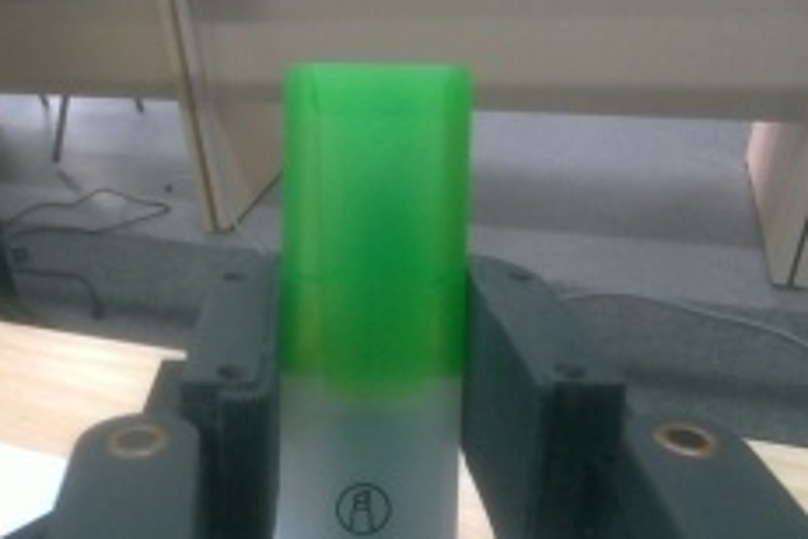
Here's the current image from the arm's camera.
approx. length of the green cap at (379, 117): 1.5 inches
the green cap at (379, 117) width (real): 0.8 inches
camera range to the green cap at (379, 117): 3.5 inches
